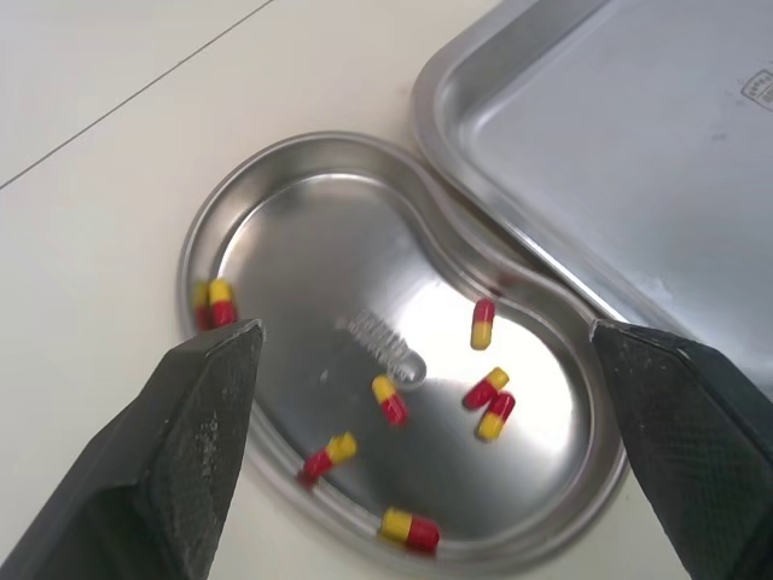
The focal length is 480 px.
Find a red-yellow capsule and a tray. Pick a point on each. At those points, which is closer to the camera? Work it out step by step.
Red-yellow capsule: pixel (503, 405), depth ~ 17.5 cm
Tray: pixel (339, 244), depth ~ 20.8 cm
Compare the depths: 17.5 < 20.8
Answer: red-yellow capsule
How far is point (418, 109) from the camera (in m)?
0.202
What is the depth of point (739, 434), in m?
0.060
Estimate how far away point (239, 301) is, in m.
0.199
